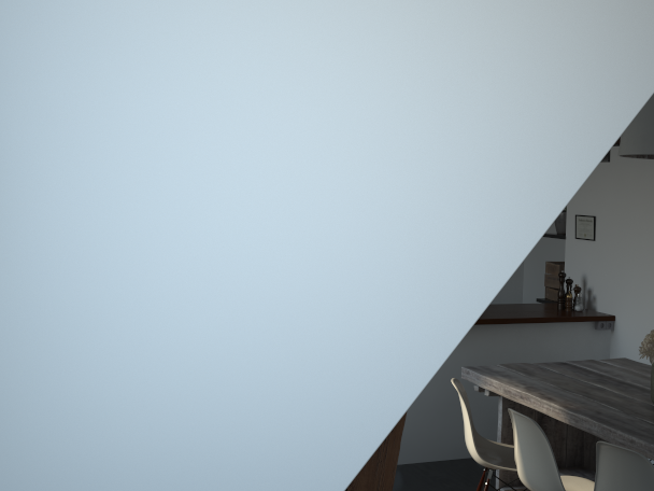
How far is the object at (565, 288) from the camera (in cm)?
699.0
